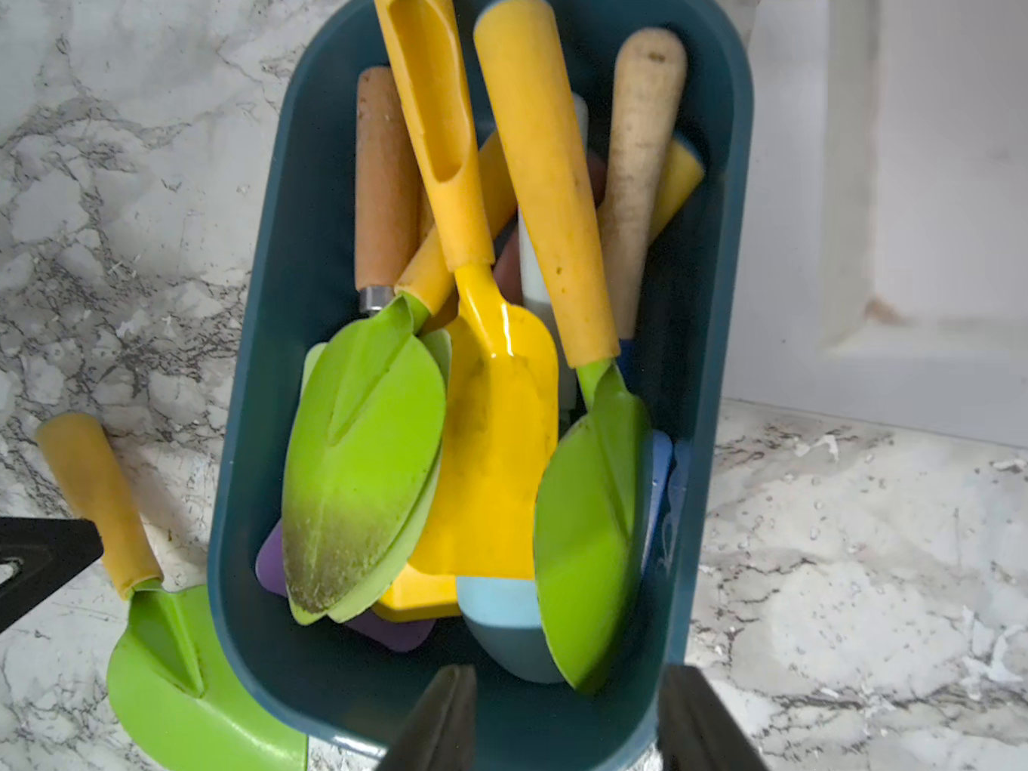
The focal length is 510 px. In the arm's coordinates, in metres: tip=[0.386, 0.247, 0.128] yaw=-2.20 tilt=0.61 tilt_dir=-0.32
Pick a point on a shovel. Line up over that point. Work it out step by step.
Shovel: at (185, 707)
Spot straight below the gripper: (597, 615)
Gap right in the image ~ -0.183 m
Gap up in the image ~ -0.055 m
Image right, in the arm's axes = (cos(yaw), sin(yaw)) = (cos(-2.20), sin(-2.20)) = (-0.589, -0.808)
Image up, in the arm's axes = (-sin(yaw), cos(yaw)) = (0.808, -0.589)
Move = gap right * image right + gap up * image up = -0.183 * (-0.589, -0.808) + (-0.055) * (0.808, -0.589) = (0.063, 0.180) m
New position = tip + move = (0.386, 0.247) + (0.063, 0.180) = (0.449, 0.427) m
Length of the move = sqrt(0.063**2 + 0.180**2) = 0.191 m
Already lined up (within 0.02 m)? 0.191 >= 0.02, so no
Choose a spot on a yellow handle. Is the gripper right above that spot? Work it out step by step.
Yellow handle: at (84, 468)
Spot straight below the gripper: (597, 615)
Gap right in the image ~ -0.257 m
Gap up in the image ~ 0.040 m
Image right, in the arm's axes = (cos(yaw), sin(yaw)) = (cos(-2.20), sin(-2.20)) = (-0.589, -0.808)
Image up, in the arm's axes = (-sin(yaw), cos(yaw)) = (0.808, -0.589)
Move = gap right * image right + gap up * image up = -0.257 * (-0.589, -0.808) + 0.040 * (0.808, -0.589) = (0.184, 0.184) m
New position = tip + move = (0.386, 0.247) + (0.184, 0.184) = (0.570, 0.431) m
Length of the move = sqrt(0.184**2 + 0.184**2) = 0.260 m
Lined up (within 0.02 m)? 0.260 >= 0.02, so no
